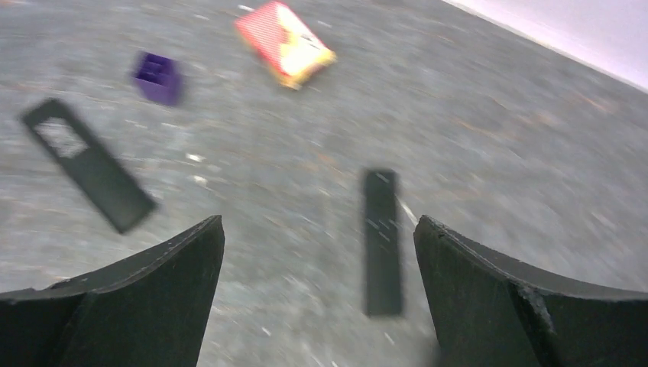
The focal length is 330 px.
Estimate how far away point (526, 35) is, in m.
0.470
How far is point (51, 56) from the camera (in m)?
0.344
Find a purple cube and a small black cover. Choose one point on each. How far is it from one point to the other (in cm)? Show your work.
Purple cube: pixel (158, 82), depth ≈ 31.6 cm
Small black cover: pixel (61, 134), depth ≈ 32.2 cm
Offset in the image plane ≈ 11.0 cm
Depth offset = 32.2 − 31.6 = 0.6 cm
Total distance = √(offset in the image plane² + depth offset²) = √(11.0² + 0.6²) = 11.0 cm
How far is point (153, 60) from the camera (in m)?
0.318
